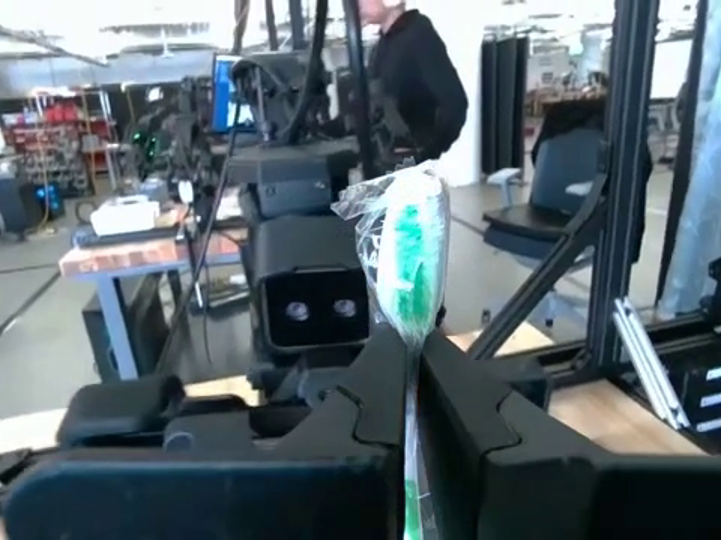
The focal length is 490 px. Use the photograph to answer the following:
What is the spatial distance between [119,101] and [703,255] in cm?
490.6

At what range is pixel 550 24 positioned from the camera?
485.1 cm

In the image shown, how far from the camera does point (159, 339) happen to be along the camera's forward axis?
2.053 m

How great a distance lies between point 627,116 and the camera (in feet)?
1.673

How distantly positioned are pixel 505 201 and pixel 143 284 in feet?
6.310

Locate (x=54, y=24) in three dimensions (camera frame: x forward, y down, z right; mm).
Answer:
(4406, -2231, -2777)

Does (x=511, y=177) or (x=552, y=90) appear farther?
(x=552, y=90)

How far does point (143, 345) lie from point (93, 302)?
1.492ft

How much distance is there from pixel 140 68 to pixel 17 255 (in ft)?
7.011

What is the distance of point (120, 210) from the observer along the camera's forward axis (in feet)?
5.253

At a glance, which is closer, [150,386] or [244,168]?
[150,386]

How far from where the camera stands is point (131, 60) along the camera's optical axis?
15.322 ft

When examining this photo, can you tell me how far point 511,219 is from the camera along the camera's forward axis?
7.861ft

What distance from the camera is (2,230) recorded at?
4993 millimetres

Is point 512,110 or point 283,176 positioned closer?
point 283,176

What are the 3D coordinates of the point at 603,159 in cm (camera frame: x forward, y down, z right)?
(53.2, -12.2, 26.7)

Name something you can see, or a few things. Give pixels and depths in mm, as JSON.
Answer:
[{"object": "wrapped green toothbrush", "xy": [404, 263], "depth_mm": 100}]

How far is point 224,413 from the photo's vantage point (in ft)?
0.591
